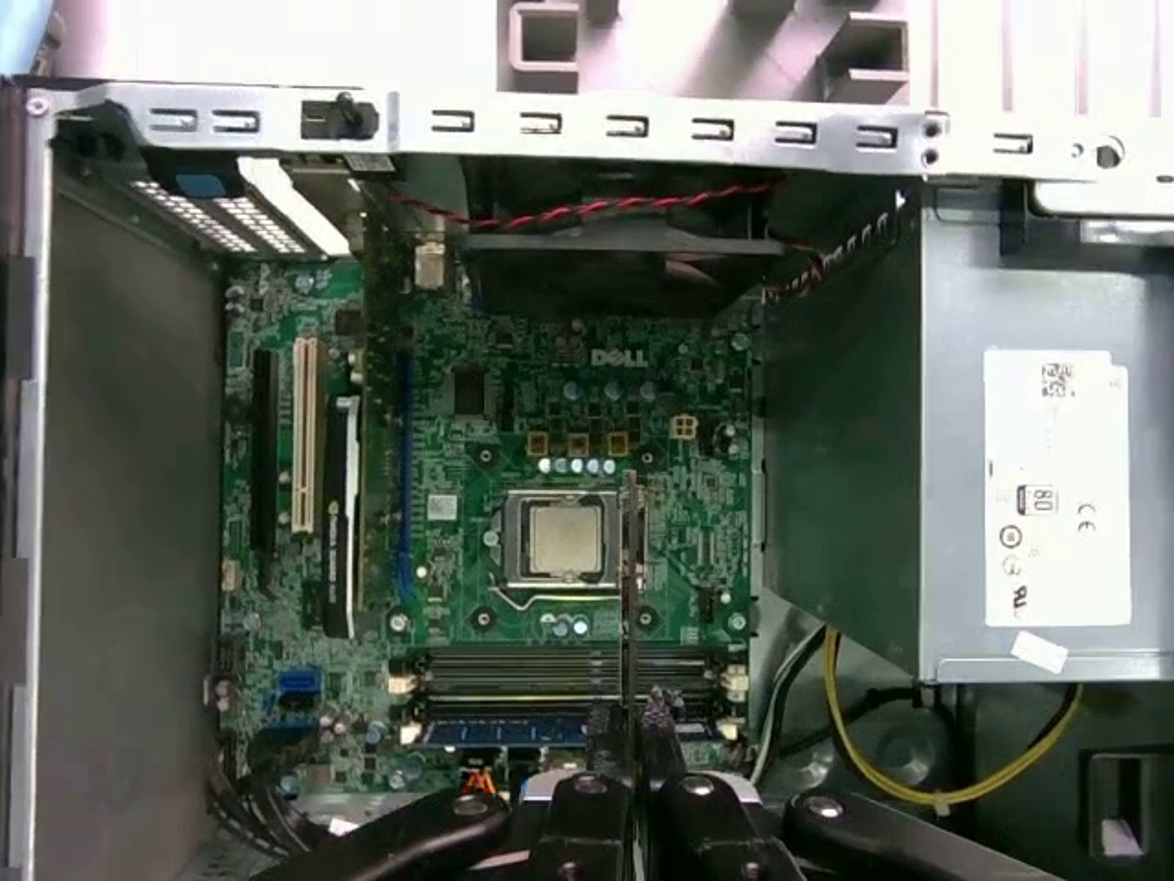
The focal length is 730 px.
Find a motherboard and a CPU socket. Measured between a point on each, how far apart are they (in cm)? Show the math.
Motherboard: at (446, 467), depth ≈ 33.7 cm
CPU socket: at (560, 533), depth ≈ 33.4 cm
Offset across the image ≈ 6.1 cm
Depth offset = 33.7 - 33.4 = 0.3 cm
Distance = √(offset across the image² + depth offset²) = √(6.1² + 0.3²) = 6.1 cm
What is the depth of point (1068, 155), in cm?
19.3
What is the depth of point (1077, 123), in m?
0.193
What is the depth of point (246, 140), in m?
0.180
